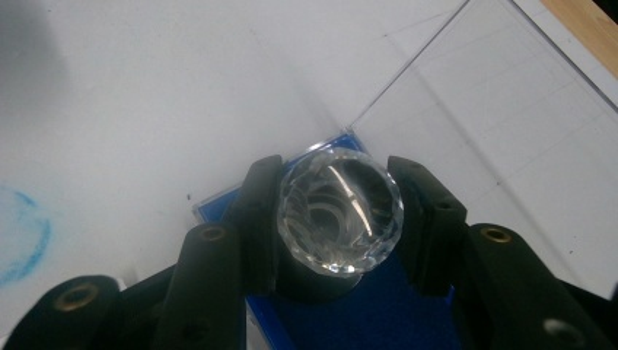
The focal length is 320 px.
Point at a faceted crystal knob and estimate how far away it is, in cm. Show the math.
Location: (340, 213)
Endpoints: (333, 274), (348, 151)
Apparent span = √((348 - 333)² + (274 - 151)²) = 124 px
Physical span ≈ 3.4 cm
Depth = focal length × physical span / apparent span = 320 × 3.4 / 124 = 8.8 cm
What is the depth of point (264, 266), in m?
0.079
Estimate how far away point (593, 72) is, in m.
0.241
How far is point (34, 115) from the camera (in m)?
0.154
